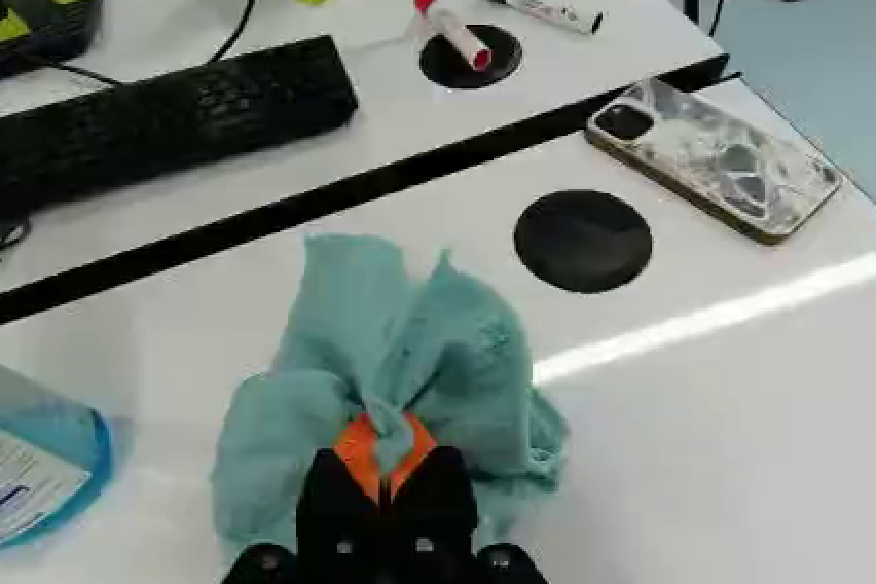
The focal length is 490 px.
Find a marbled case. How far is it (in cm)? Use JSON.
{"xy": [733, 169], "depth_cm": 34.0}
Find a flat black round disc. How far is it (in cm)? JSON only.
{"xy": [582, 241], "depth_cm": 33.8}
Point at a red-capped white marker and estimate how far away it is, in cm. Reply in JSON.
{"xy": [455, 27], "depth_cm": 43.0}
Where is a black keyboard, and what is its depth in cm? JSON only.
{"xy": [118, 136], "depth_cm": 40.6}
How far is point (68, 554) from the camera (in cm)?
28.1
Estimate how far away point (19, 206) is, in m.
0.401
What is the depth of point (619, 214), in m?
0.344
